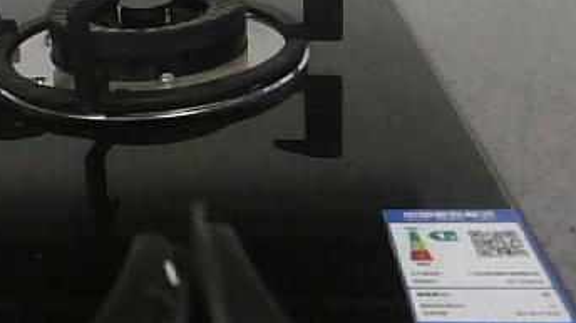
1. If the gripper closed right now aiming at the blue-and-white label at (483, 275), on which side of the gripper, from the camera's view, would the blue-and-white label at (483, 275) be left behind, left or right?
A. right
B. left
A
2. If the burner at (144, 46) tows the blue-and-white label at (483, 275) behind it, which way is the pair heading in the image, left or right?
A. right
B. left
B
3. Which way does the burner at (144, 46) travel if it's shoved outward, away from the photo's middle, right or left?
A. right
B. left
B
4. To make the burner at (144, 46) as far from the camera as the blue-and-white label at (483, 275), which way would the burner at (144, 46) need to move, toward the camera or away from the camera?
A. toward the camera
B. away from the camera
A
